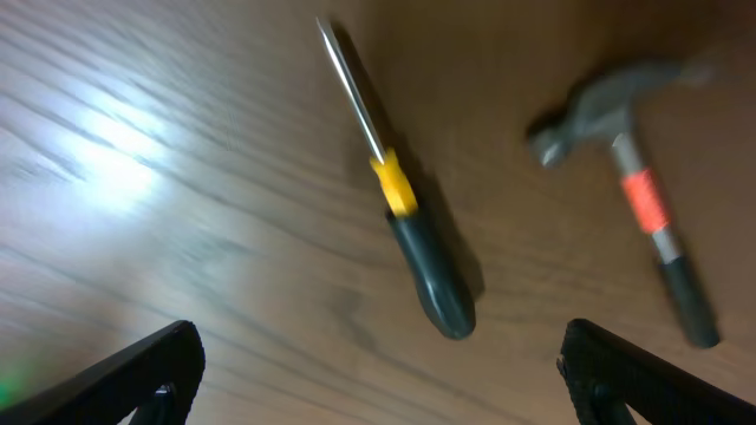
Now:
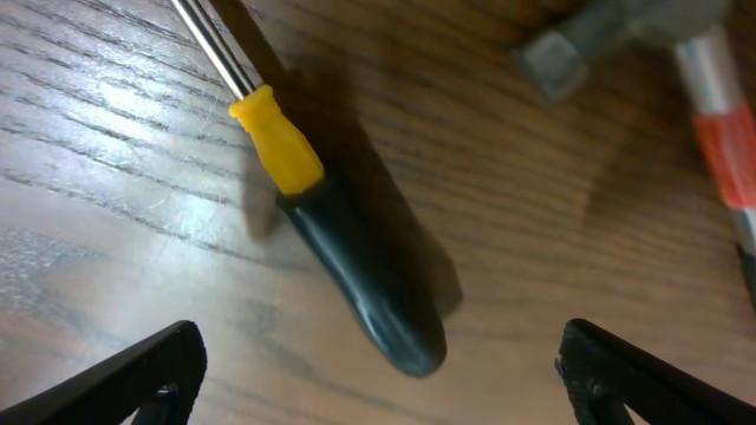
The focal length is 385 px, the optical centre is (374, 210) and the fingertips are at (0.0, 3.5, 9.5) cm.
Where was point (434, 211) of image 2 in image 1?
[472, 229]
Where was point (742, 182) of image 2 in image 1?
[649, 217]
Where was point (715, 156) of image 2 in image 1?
[633, 203]
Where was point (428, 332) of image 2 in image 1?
[468, 307]
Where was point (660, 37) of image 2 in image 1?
[600, 139]
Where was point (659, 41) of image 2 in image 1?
[599, 142]
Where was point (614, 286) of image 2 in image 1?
[582, 284]
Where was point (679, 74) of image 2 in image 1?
[612, 160]
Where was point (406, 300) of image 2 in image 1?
[457, 284]
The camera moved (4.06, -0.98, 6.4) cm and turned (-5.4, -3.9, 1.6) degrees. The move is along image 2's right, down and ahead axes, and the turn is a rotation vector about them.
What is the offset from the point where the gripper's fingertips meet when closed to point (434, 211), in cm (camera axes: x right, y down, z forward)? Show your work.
In image 1: (472, 229)
Lens distortion: small
With the camera's turn undone = (472, 229) rotated by (5.4, 3.9, -1.6) degrees = (500, 190)
Parallax in x = 500 − 434 = 66 px
Pixels from centre = 500 − 374 = 126 px
Depth = (focal length × move right − pixels from centre × move ahead) ÷ parallax = (385 × 4.06 − 126 × 6.4) ÷ 66 = (1563.1 − 806.4) ÷ 66 = 756.7 ÷ 66 = 11.5 cm
Right of the camera = (x − centre x) × depth ÷ focal length = (434 − 374) × 11.5 ÷ 385 = 1.8 cm
Down from the camera = (y − centre y) × depth ÷ focal length = (211 − 210) × 11.5 ÷ 385 = 0.0 cm
From the fingertips = (right, down, depth) − fingertips = (1.8, 0.0, 11.5) − (0.0, 3.5, 9.5) = (1.8, -3.5, 2.0) cm
Between the fingers? no
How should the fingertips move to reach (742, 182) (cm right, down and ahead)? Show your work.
In image 1: (649, 217)
Lens distortion: small
With the camera's turn undone = (649, 217) rotated by (5.4, 3.9, -1.6) degrees = (691, 172)
Parallax in x = 691 − 742 = -51 px
Pixels from centre = 691 − 374 = 317 px
Depth = (focal length × move right − pixels from centre × move ahead) ÷ parallax = (385 × 4.06 − 317 × 6.4) ÷ (-51) = (1563.1 − 2028.8) ÷ (-51) = -465.7 ÷ (-51) = 9.1 cm
Right of the camera = (x − centre x) × depth ÷ focal length = (742 − 374) × 9.1 ÷ 385 = 8.7 cm
Down from the camera = (y − centre y) × depth ÷ focal length = (182 − 210) × 9.1 ÷ 385 = -0.7 cm
From the fingertips = (right, down, depth) − fingertips = (8.7, -0.7, 9.1) − (0.0, 3.5, 9.5) = (8.7, -4.2, -0.4) cm
Between the fingers? no
